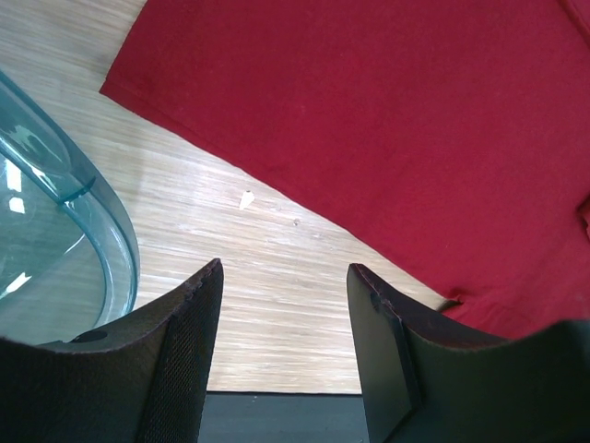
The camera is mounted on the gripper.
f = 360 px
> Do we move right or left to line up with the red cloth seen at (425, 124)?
right
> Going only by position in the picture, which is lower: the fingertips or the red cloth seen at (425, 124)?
the fingertips
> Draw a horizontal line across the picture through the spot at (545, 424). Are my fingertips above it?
yes
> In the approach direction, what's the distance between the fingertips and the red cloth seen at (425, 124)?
around 156 mm
